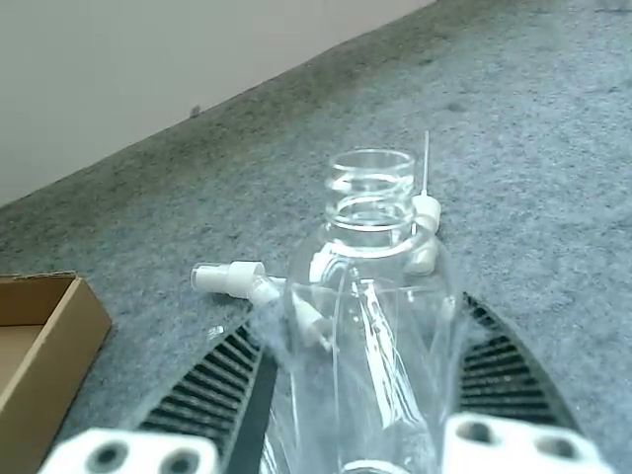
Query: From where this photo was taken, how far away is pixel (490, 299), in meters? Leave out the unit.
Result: 0.236
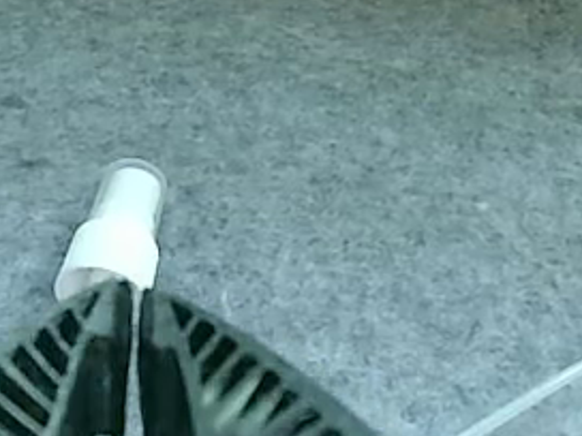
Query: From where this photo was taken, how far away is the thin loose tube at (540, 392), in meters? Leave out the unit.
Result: 0.249
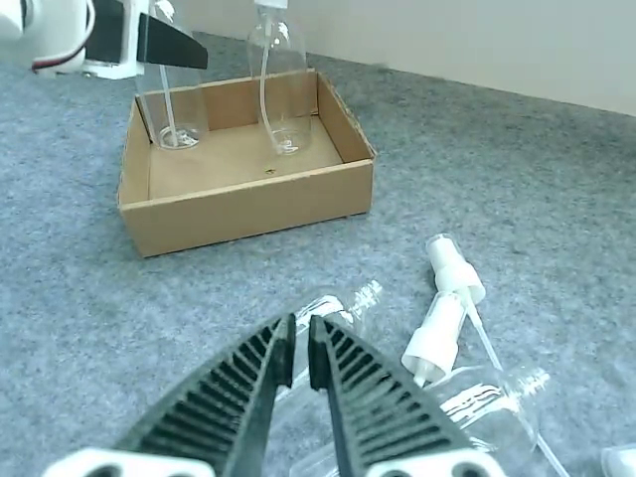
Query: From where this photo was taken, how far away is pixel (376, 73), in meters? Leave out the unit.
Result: 0.464
